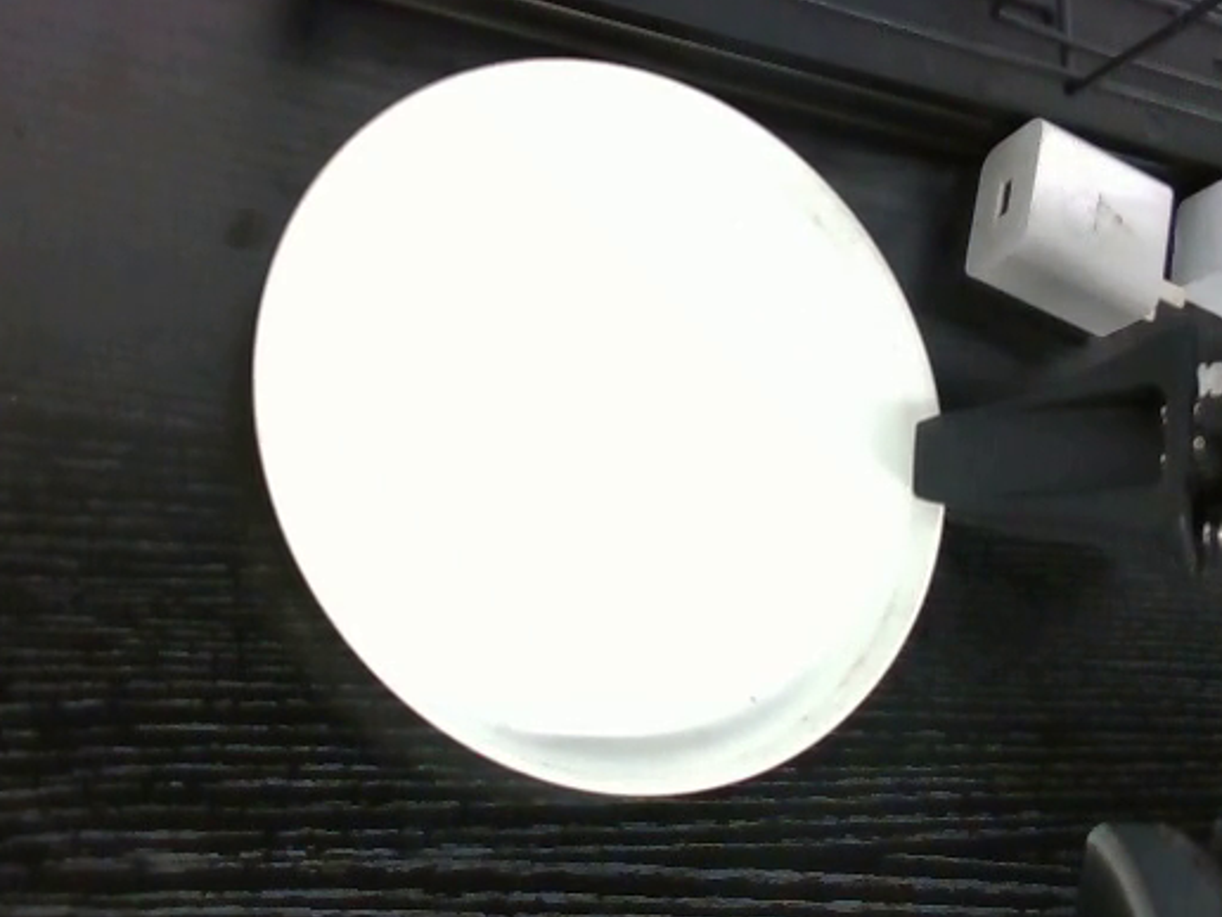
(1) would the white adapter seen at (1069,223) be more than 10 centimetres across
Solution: No.
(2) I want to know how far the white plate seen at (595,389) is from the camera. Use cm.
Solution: Roughly 39.1 centimetres.
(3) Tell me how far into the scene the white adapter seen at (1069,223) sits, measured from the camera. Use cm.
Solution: Roughly 44.1 centimetres.
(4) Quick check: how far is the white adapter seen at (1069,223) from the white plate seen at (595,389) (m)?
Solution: Roughly 0.162 metres.
